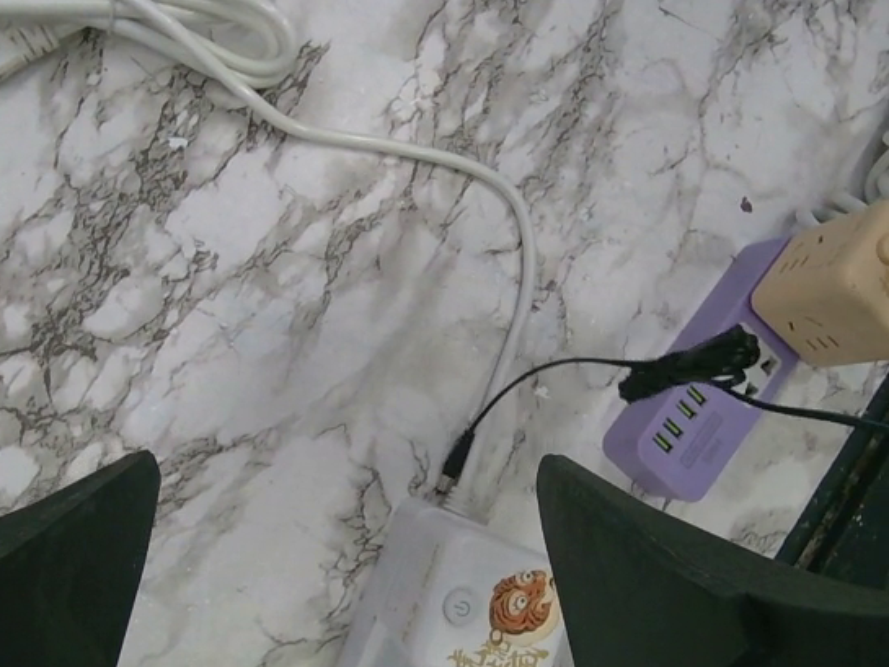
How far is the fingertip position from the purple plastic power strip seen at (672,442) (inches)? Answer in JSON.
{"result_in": 9.3}
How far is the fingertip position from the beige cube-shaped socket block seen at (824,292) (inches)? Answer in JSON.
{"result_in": 10.3}
